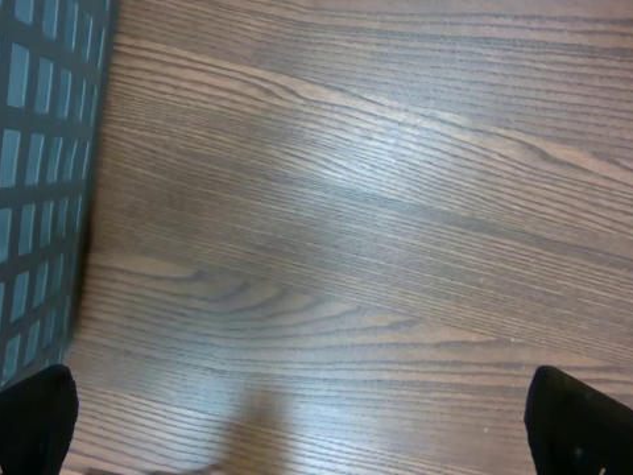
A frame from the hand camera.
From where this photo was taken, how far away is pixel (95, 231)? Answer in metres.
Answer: ~0.333 metres.
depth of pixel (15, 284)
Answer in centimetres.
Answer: ~21.4 centimetres.
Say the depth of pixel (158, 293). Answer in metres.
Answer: ~0.344 metres.
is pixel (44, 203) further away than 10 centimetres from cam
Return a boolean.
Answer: True
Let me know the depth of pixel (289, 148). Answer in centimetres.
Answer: ~33.2 centimetres.
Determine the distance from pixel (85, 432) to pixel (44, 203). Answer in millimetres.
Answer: ~234 millimetres.
